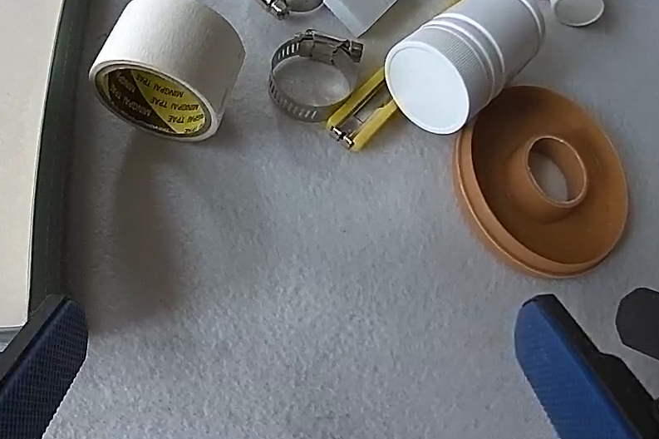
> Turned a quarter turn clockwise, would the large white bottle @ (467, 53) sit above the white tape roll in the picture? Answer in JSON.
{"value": "no"}
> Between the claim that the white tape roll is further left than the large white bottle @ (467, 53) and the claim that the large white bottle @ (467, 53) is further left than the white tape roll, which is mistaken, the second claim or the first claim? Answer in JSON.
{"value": "the second claim"}
